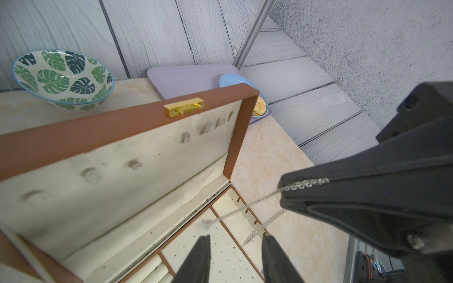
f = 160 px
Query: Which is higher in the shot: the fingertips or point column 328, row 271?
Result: The fingertips are higher in the shot.
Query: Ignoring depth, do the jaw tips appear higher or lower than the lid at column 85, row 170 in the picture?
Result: In the picture, the jaw tips appear lower than the lid at column 85, row 170.
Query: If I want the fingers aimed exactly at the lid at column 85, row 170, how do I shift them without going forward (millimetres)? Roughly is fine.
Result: You'd go 94 mm left and 31 mm up.
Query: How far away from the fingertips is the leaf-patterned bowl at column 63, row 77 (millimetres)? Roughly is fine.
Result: My estimate: 407 mm.
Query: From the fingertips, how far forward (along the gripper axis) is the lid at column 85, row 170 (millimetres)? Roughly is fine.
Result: 23 mm forward.
